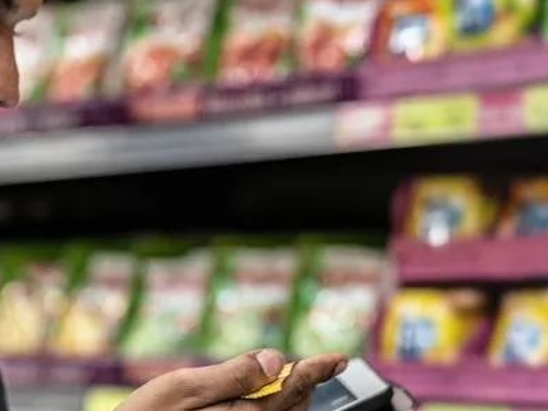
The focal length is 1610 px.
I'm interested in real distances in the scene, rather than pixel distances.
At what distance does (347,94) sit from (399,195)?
176mm

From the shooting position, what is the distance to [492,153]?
2.62 m

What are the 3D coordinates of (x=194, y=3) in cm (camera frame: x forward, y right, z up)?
(274, -14, 35)

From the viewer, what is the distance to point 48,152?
8.82 ft

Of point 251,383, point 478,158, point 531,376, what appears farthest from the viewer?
point 478,158

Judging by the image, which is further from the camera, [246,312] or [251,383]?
[246,312]

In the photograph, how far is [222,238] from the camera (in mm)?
2844

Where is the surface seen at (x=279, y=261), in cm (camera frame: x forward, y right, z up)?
(265, 1, -9)

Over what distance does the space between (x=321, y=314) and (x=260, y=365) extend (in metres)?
1.46

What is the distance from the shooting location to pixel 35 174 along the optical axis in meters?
2.71

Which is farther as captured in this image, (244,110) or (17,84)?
(244,110)

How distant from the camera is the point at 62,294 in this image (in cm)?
293

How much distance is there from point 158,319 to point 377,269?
408mm

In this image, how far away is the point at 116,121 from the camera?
2.63 m

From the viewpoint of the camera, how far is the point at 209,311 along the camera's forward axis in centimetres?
267

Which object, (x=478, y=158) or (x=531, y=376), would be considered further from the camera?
(x=478, y=158)

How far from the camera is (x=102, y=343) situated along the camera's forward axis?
2.79 metres

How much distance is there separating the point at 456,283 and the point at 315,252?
0.32 metres

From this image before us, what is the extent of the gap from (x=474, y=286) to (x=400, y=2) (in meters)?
0.43

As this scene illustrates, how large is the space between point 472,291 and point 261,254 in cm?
48

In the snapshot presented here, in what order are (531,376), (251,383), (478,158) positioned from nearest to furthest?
(251,383)
(531,376)
(478,158)

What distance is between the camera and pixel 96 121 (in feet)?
8.68

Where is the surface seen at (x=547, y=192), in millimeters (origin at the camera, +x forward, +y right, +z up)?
(2308, 391, 18)
